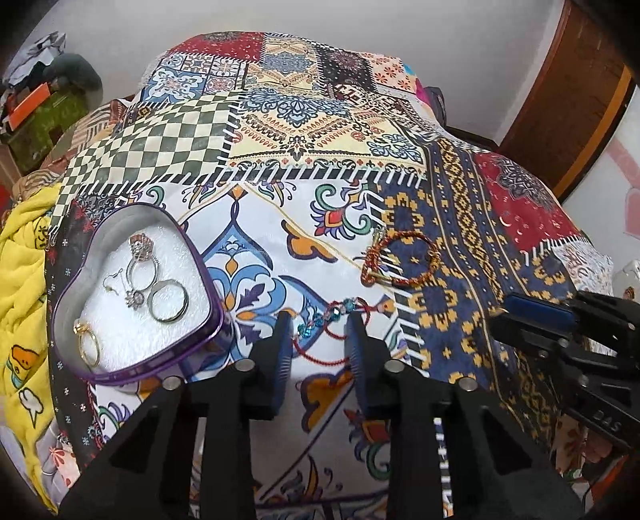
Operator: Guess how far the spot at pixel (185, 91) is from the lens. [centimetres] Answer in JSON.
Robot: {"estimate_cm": 33.1}
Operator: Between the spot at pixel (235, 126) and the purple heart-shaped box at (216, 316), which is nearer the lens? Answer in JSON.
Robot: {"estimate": "purple heart-shaped box at (216, 316)"}
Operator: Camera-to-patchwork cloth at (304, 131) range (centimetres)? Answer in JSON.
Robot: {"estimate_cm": 18.4}
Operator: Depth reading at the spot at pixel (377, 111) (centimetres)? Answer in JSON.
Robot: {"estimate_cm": 44.2}
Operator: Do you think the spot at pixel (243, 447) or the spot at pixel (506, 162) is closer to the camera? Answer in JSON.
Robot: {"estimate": "spot at pixel (243, 447)"}
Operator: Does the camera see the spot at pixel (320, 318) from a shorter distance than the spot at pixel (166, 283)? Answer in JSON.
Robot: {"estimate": false}
